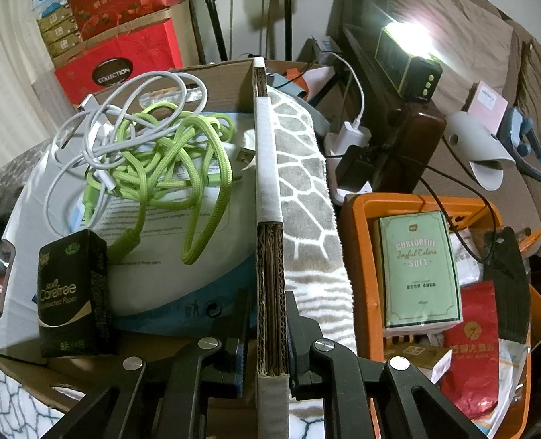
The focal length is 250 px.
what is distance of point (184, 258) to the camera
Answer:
130 millimetres
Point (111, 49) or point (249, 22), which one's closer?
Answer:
point (111, 49)
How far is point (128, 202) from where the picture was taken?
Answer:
160 millimetres
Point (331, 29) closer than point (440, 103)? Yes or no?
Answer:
no
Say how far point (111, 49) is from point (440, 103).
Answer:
884 millimetres
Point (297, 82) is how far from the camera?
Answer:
567 millimetres
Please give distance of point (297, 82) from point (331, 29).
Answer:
479 millimetres
